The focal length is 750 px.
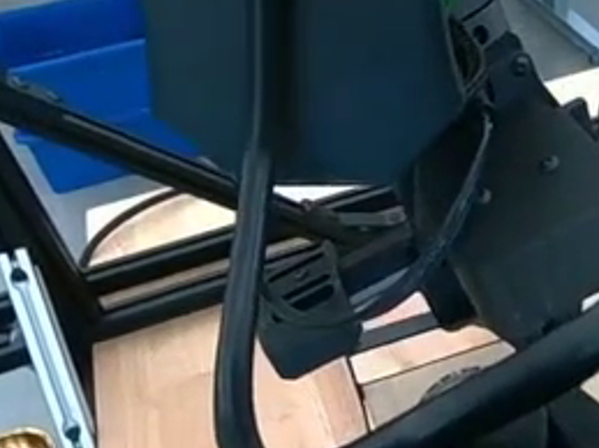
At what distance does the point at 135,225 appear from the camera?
74.0cm

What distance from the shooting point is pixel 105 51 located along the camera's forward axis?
2105 millimetres

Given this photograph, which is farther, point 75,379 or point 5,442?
point 75,379

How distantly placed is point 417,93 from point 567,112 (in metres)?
0.068

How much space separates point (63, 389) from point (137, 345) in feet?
0.260

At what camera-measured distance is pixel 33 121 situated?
20.64 inches

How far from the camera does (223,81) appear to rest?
0.160 metres

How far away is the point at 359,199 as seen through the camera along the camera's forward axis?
678 millimetres

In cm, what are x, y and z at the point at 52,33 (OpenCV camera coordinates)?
(-68.7, -54.3, 239.2)

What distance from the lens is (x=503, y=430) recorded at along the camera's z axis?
81 millimetres

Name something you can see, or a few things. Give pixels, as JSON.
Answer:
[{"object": "black cable", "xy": [484, 393]}]

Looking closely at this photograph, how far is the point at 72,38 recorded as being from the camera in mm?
2395

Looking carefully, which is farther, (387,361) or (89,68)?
(89,68)

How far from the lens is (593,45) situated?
2.439 meters

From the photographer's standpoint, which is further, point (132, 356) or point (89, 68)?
point (89, 68)

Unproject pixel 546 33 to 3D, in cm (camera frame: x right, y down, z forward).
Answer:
(88.2, -68.6, 259.4)

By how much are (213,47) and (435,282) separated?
115 mm

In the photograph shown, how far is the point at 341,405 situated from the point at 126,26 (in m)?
2.039
